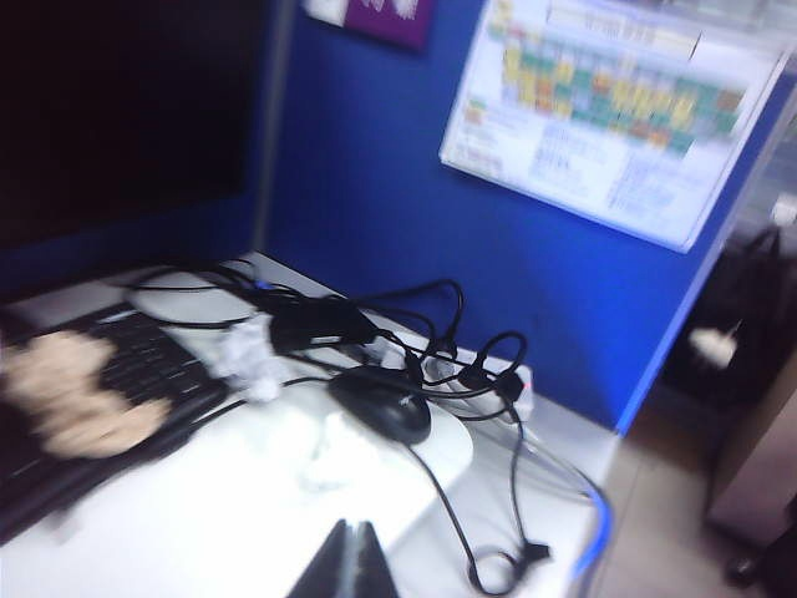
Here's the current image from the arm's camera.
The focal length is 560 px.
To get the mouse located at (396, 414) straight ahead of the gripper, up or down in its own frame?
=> Down.
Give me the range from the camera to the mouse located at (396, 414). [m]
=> 0.511 meters.
